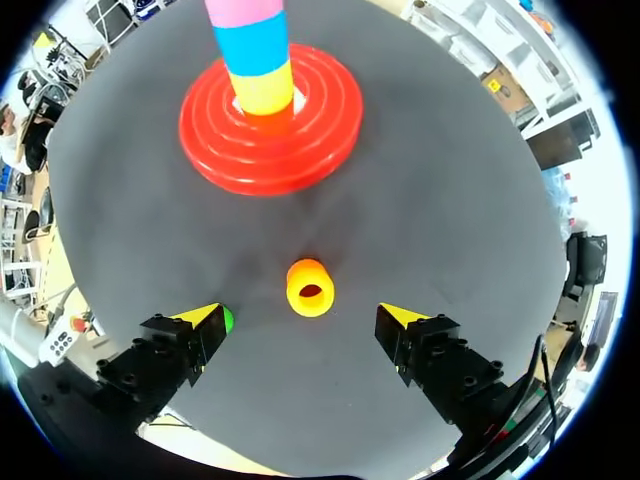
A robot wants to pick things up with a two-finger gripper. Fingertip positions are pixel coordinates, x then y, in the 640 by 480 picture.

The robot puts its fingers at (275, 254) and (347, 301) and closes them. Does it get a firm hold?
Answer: Yes

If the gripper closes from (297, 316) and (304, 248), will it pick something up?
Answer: Yes

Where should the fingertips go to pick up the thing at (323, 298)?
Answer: [[275, 286], [344, 275]]

